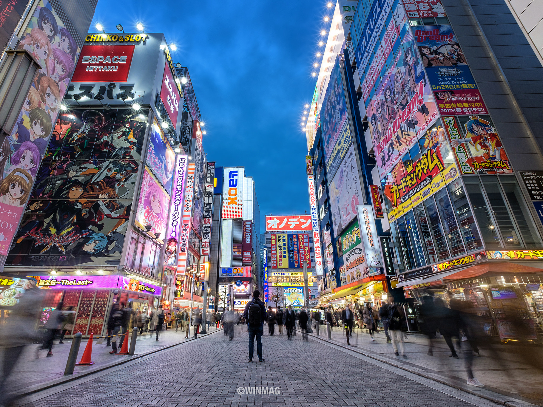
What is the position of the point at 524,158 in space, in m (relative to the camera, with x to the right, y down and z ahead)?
(13.17, -2.33, 14.99)

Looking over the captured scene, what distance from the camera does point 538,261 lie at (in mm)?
12824

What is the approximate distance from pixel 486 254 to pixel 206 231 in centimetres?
4751

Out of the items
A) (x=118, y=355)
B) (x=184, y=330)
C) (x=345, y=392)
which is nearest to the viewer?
(x=345, y=392)

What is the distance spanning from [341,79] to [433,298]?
33338mm

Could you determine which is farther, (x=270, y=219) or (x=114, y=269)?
(x=270, y=219)

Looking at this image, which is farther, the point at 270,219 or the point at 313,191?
the point at 270,219

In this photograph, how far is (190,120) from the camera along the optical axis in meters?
45.8

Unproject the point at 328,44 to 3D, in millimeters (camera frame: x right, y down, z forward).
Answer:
(9100, -25478, 44548)

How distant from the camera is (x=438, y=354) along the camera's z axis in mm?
8576

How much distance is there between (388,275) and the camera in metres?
22.4

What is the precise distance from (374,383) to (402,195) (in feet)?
56.8

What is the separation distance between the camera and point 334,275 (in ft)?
135

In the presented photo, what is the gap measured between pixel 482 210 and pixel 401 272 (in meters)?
8.39

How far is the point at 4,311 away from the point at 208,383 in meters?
12.9

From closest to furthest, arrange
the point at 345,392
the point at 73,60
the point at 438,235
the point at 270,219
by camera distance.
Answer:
the point at 345,392 → the point at 438,235 → the point at 73,60 → the point at 270,219

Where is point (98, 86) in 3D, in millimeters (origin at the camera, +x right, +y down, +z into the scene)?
(-16357, -11023, 25132)

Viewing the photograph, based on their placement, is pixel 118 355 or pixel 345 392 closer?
pixel 345 392

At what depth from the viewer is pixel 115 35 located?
28.5 m

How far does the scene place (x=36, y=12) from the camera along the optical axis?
1689 cm

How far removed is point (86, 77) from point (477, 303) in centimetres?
3450

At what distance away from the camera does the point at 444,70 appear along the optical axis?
56.8ft

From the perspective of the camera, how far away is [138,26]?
30.0 m
